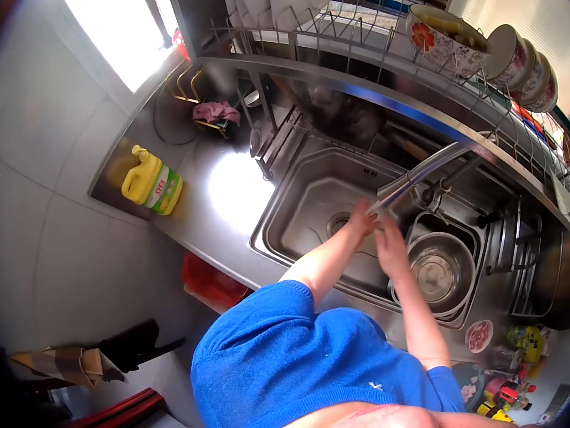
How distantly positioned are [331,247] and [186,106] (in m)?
0.600

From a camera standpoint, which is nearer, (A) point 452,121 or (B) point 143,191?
(A) point 452,121

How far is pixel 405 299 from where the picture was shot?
1.240 feet

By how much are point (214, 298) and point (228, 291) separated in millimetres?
101

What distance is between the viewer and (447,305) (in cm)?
50.9

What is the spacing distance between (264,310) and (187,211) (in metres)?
0.552

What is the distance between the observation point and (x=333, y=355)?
0.203 m

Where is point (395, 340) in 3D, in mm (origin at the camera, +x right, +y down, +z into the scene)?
(368, 447, 594)

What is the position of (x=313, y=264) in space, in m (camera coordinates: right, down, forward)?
(0.055, 0.102, 0.425)

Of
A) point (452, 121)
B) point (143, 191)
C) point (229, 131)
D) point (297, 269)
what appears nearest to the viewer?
point (452, 121)

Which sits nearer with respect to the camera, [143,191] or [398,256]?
[398,256]

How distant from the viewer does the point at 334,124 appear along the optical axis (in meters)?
0.462

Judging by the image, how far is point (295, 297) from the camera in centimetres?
30.1

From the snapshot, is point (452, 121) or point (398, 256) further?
point (398, 256)

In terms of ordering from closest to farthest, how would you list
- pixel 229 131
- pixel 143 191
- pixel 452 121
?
1. pixel 452 121
2. pixel 143 191
3. pixel 229 131

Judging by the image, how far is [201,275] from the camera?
82.1 centimetres

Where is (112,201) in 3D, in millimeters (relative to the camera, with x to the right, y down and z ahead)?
(-559, -29, 541)

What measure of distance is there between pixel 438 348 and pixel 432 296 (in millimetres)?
373

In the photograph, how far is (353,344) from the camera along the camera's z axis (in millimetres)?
231

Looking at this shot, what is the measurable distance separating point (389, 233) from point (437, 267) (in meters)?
0.373

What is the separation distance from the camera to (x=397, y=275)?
39.8cm

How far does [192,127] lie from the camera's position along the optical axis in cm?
65.4

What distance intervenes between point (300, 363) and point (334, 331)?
82mm
